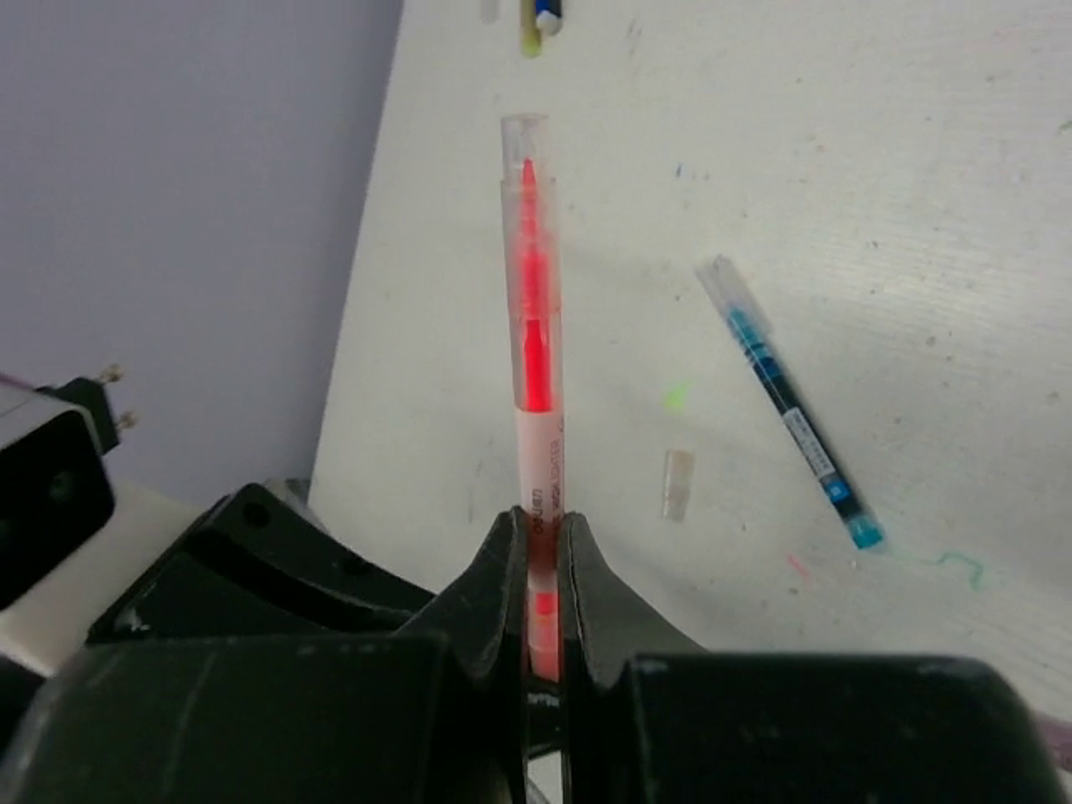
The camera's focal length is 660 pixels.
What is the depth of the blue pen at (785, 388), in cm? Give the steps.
True span ≈ 14.4 cm
Opposite edges: (710, 261), (877, 544)
Span in pixels = sqrt((877 - 710)^2 + (544 - 261)^2) = 329 px
Depth = focal length * true span / span in pixels = 660 * 14.4 / 329 = 28.9 cm
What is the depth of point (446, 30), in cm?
51.2
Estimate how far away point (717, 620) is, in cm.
29.3
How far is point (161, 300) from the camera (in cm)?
55.6
